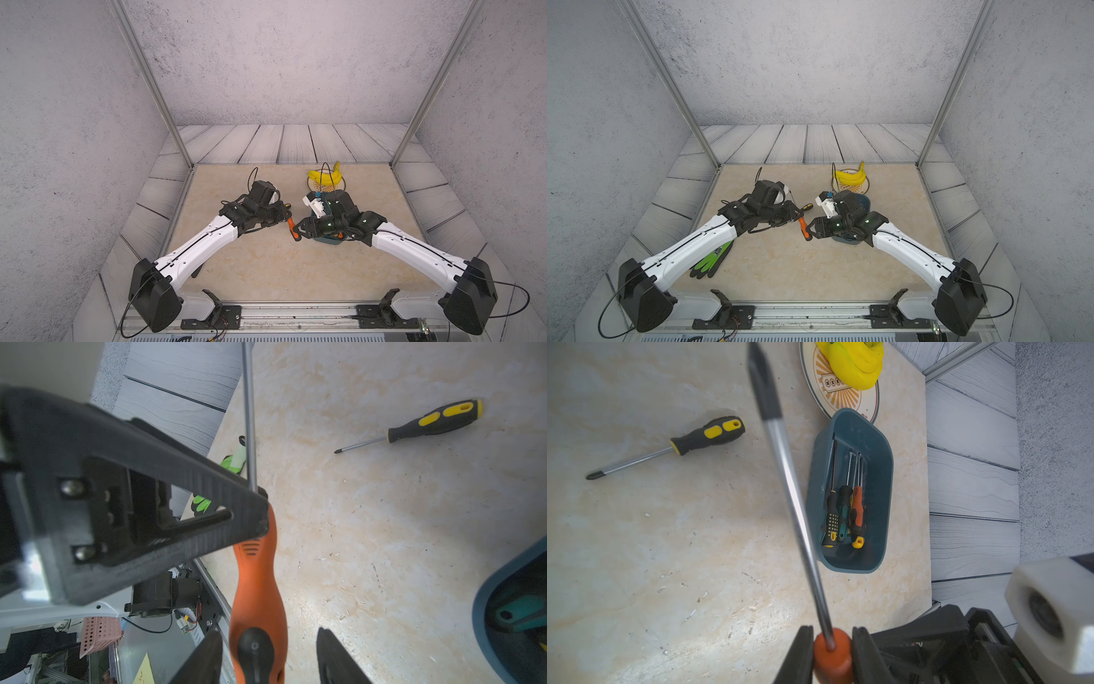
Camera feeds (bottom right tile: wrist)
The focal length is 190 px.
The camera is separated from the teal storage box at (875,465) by 395 millimeters.
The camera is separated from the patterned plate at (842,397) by 376 millimeters.
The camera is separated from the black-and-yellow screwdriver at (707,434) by 217 millimeters.
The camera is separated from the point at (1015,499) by 529 millimeters.
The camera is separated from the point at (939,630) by 127 millimeters.
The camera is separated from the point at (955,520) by 625 millimeters.
